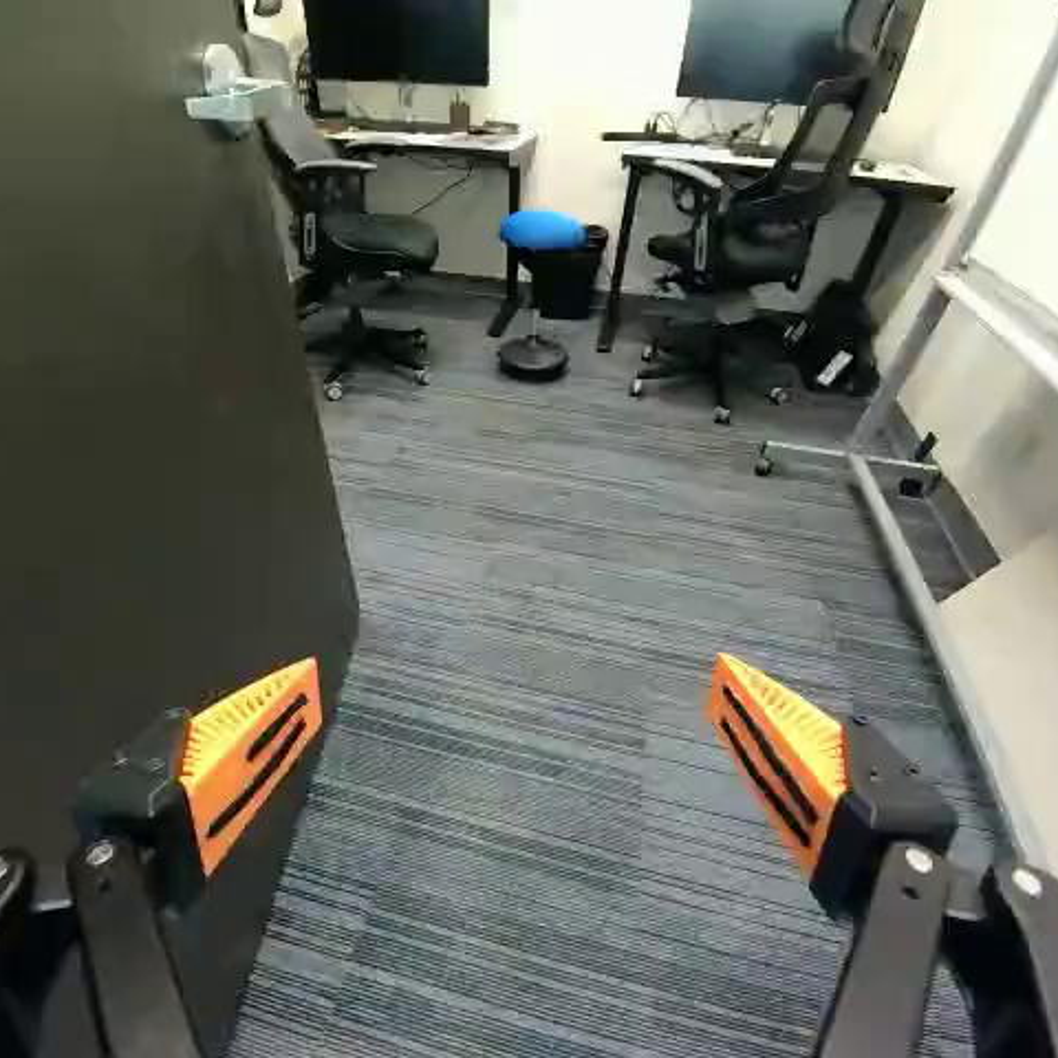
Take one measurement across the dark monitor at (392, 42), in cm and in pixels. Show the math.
Actual span ≈ 80.2 cm
Opposite edges: (309, 42), (488, 42)
Span in pixels = 488 - 309 = 179 px
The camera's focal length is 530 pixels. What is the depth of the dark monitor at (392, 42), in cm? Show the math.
Depth = focal length * actual span / span in pixels = 530 * 80.2 / 179 = 237.5 cm
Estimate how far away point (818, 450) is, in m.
1.78
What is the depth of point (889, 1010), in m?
0.08
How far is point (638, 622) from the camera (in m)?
1.34
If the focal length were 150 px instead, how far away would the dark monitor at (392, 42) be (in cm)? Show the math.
Depth = focal length * actual span / span in pixels = 150 * 80.2 / 179 = 67.2 cm
